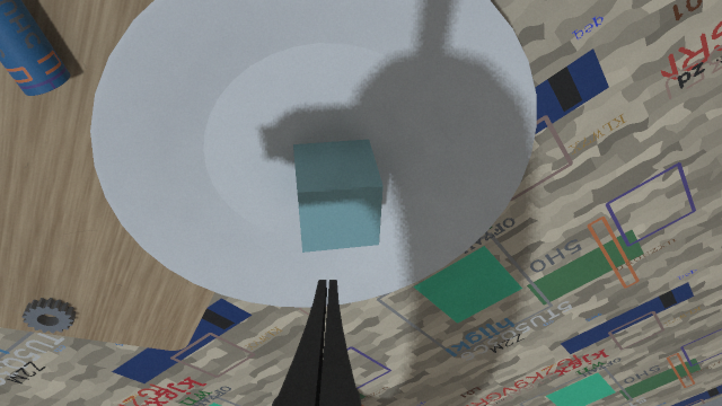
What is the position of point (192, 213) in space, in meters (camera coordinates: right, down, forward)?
(-0.101, 0.006, 0.283)

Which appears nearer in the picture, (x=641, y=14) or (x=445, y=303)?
(x=641, y=14)

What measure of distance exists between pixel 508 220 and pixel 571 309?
0.508 feet

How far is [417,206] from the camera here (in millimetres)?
314

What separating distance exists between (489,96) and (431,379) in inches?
13.07

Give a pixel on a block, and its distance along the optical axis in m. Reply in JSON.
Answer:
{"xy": [337, 194], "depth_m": 0.242}

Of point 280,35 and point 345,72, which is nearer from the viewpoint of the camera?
point 280,35

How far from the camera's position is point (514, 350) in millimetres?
474

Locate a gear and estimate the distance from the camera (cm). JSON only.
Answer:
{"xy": [52, 308], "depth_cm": 32.2}

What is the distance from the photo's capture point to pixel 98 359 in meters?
0.378

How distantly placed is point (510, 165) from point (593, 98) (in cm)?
6.5

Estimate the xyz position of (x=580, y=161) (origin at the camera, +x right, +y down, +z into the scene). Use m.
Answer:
(0.148, -0.028, 0.319)

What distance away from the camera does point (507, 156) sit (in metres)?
0.281

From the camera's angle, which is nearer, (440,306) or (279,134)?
(279,134)

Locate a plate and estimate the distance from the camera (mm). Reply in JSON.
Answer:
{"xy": [302, 79], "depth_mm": 245}

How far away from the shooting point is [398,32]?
23.1 centimetres

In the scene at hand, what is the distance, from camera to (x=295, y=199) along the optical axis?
0.971 ft

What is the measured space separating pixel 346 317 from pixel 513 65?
24.2 cm

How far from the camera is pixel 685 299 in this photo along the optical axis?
46.1 centimetres

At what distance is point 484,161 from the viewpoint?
11.30 inches
